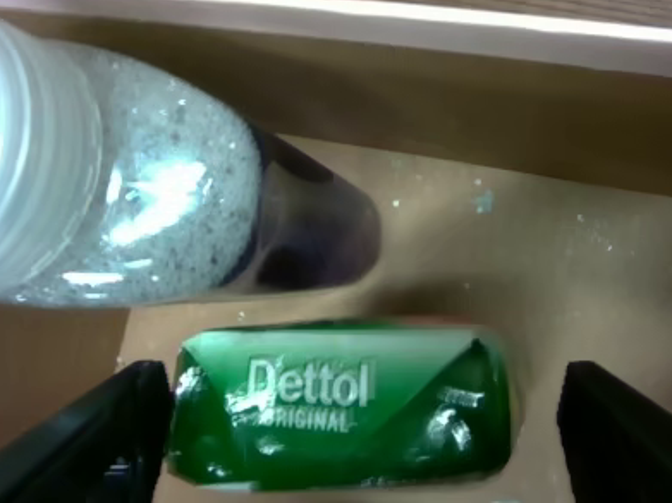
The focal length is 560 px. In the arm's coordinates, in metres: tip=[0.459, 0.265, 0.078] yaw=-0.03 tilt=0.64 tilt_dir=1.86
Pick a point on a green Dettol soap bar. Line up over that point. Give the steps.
Green Dettol soap bar: pixel (346, 399)
Spot straight below the gripper: (354, 396)
Error right in the image ≈ 0.001 m
Error up in the image ≈ 0.001 m
Image right, in the arm's axes = (cos(yaw), sin(yaw)) = (cos(-0.03), sin(-0.03)) = (1.000, -0.030)
Image up, in the arm's axes = (-sin(yaw), cos(yaw)) = (0.030, 1.000)
Move = error right · image right + error up · image up = 0.001 · (1.000, -0.030) + 0.001 · (0.030, 1.000) = (0.001, 0.001) m
New position = tip + move = (0.459, 0.265) + (0.001, 0.001) = (0.460, 0.266) m
Length of the move = √(0.001² + 0.001²) = 0.001 m
Lined up to begin with (within 0.02 m)? 0.001 < 0.02, so yes
